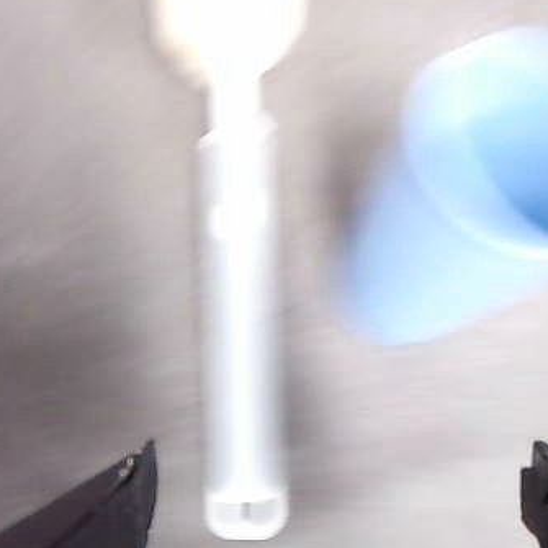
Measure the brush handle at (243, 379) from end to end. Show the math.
Actual size ≈ 18.1 cm
Edge pixels: (239, 117), (246, 539)
Size in the image = √((246 - 239)² + (539 - 117)²) = 422 px
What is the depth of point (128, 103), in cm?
32.6
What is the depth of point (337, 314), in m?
0.321
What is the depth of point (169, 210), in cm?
31.3
